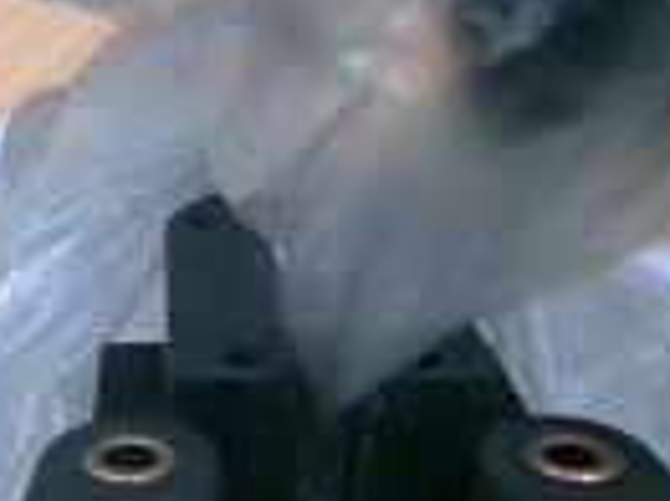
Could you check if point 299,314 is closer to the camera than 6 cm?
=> no
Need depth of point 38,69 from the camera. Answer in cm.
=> 45.7
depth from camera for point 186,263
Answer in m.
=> 0.098
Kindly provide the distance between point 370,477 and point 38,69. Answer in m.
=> 0.403
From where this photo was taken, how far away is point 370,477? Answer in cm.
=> 8.6
